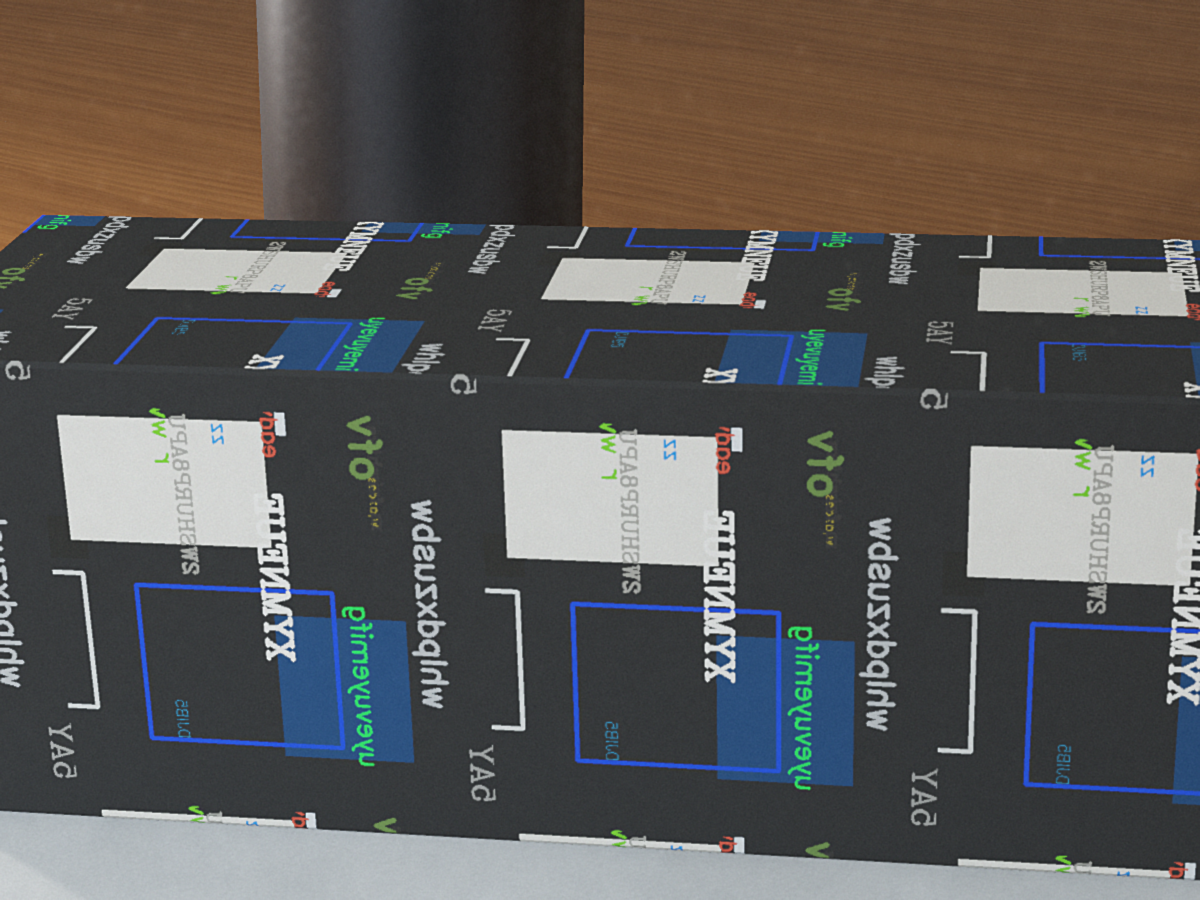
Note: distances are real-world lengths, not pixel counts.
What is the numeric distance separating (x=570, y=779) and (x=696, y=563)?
4.2 centimetres

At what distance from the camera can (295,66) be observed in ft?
1.920

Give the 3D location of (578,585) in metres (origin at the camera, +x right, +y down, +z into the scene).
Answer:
(-0.003, 0.020, 0.386)

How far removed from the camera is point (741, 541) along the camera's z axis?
379mm

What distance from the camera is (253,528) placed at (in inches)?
15.39

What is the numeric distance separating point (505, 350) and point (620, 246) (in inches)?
2.02

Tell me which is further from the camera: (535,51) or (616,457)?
(535,51)

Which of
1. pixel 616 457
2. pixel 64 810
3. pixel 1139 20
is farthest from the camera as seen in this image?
pixel 1139 20

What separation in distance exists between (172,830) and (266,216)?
233 millimetres

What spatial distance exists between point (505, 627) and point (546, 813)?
0.105ft

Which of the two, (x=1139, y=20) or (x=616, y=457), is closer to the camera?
(x=616, y=457)

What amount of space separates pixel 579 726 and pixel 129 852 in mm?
74

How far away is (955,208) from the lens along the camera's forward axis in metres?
1.228

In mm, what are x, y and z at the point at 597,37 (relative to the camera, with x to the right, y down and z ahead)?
(-2, -247, 1563)

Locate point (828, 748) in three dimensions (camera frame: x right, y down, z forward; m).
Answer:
(0.034, 0.045, 0.390)

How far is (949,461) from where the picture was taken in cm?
37.0

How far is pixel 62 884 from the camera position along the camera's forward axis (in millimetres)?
397

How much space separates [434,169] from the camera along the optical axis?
1.913 feet

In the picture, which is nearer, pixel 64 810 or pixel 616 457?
pixel 616 457

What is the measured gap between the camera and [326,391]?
1.248 feet

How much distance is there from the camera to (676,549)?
0.382 metres

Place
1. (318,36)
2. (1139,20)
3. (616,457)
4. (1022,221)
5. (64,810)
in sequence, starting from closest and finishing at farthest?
(616,457)
(64,810)
(318,36)
(1022,221)
(1139,20)

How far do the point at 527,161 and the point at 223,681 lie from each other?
0.220m
